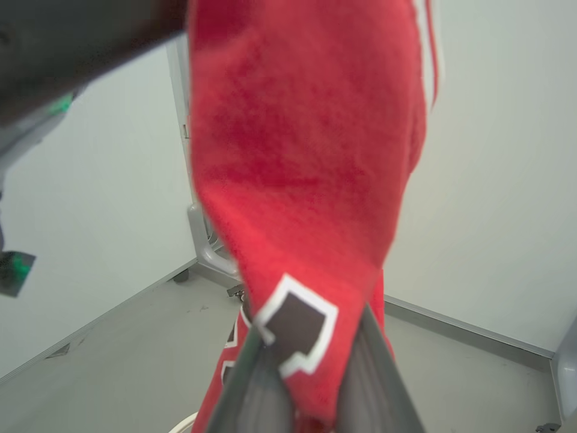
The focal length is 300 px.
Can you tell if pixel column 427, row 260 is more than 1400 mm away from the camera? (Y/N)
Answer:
N
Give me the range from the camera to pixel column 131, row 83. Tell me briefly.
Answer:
Maybe 617 mm.
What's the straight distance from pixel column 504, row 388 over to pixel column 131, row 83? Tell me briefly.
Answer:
~1010 mm
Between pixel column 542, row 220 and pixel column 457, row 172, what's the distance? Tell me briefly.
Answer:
About 172 mm apart.
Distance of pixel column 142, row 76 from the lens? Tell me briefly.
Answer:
Looks like 630 mm.
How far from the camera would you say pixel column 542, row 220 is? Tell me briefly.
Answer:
504 mm or so.
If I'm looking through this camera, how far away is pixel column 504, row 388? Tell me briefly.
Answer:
585 mm, roughly.
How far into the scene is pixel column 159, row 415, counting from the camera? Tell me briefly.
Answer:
About 574 mm.
